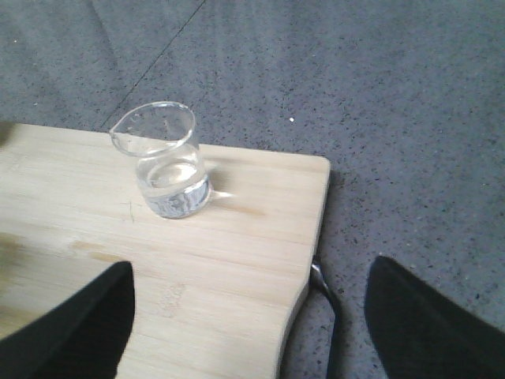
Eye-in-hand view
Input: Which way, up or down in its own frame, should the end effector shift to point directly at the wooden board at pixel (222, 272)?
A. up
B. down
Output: B
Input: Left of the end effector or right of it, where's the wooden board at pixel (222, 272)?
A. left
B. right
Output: A
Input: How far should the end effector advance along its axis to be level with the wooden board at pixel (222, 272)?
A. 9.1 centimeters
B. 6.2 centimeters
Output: A
